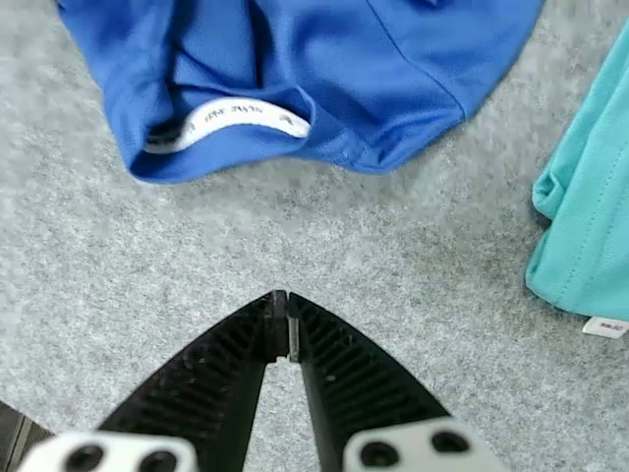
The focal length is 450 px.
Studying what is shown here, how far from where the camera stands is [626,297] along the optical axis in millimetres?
161

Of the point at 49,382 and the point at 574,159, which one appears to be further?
the point at 49,382

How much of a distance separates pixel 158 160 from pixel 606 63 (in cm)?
17.3

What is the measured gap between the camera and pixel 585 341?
18.3cm

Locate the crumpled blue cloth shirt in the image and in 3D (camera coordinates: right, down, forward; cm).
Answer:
[294, 60], at (-0.3, -6.6, 17.4)

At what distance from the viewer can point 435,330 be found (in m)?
0.20

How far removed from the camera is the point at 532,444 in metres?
0.20

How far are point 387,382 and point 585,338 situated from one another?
0.437 ft

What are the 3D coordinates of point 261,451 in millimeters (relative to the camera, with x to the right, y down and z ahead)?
(-21, 111, 226)

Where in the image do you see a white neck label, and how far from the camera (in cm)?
(231, 119), 16.3 cm

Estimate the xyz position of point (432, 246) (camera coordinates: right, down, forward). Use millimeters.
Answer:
(55, 7, 189)

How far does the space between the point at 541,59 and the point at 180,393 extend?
0.550 ft

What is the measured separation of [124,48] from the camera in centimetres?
16.5

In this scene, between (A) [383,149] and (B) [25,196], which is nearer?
(A) [383,149]

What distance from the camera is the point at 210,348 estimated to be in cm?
10.4

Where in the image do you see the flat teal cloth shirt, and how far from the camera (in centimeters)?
[591,216], 15.9 centimeters

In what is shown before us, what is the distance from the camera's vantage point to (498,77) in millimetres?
168

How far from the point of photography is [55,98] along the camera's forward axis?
0.21 m

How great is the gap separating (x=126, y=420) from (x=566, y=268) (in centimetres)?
15.5

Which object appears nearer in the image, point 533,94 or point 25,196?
point 533,94

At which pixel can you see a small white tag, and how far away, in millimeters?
[604, 328], 180 millimeters
